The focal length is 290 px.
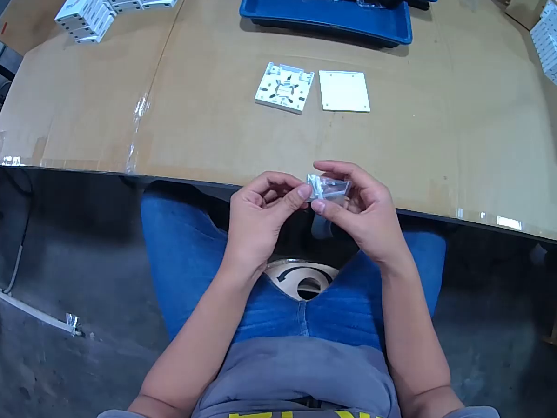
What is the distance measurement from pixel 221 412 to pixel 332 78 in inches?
22.07

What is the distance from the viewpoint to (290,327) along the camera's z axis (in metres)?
0.429

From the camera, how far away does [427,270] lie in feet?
1.552

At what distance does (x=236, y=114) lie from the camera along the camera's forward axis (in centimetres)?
48.7

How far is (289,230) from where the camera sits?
1068 millimetres

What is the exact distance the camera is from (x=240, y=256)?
329 mm

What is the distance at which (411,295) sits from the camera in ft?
1.095

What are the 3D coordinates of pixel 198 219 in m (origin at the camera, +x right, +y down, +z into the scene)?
(-0.162, 0.021, 0.569)

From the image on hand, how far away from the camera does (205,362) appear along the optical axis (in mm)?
342

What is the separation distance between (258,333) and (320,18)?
0.632 m

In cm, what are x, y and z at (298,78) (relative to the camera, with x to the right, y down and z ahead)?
(4.1, -24.0, 48.7)

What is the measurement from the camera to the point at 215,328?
33.7 centimetres

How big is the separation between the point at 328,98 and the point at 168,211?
38.1 centimetres

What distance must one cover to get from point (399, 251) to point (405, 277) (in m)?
0.035

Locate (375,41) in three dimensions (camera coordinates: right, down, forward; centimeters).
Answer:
(20.8, -35.1, 50.4)

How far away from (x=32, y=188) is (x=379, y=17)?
1.752m

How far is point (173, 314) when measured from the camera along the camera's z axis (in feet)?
1.549

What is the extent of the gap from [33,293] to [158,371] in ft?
5.067

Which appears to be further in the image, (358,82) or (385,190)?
(358,82)

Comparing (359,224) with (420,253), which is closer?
(359,224)
